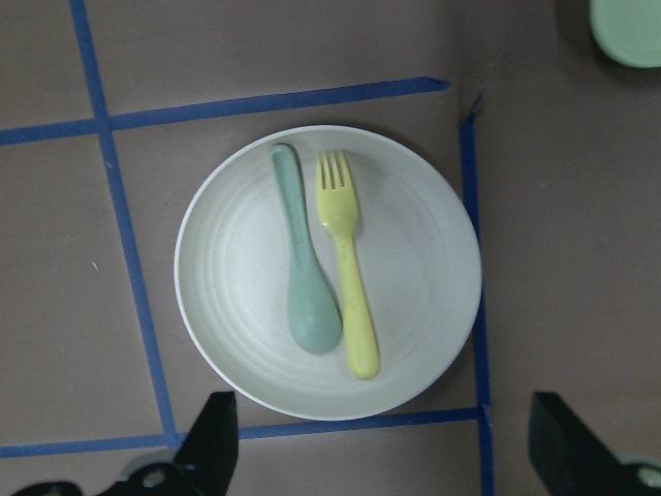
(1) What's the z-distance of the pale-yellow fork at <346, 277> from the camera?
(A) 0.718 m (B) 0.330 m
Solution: B
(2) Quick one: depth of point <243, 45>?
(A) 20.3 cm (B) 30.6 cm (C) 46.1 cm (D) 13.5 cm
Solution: B
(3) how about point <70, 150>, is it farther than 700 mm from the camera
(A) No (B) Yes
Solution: A
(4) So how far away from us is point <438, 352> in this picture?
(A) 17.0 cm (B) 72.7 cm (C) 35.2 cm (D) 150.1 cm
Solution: C
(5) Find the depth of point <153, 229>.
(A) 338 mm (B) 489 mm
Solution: A
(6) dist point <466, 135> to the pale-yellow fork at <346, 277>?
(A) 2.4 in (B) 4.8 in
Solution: B
